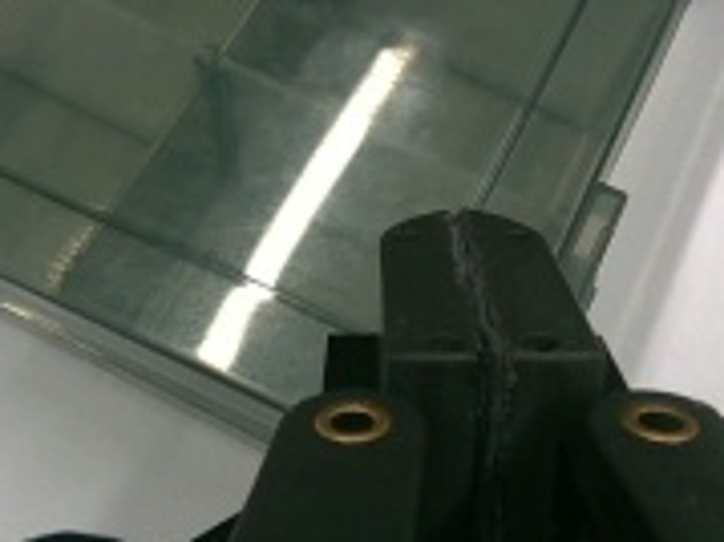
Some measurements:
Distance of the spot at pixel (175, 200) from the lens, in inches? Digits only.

5.7

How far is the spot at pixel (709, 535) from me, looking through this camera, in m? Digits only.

0.063

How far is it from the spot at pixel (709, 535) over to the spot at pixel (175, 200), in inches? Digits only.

4.1

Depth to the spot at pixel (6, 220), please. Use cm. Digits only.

13.6

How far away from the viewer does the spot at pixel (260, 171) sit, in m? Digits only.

0.148

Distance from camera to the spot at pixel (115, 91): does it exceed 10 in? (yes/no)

No.

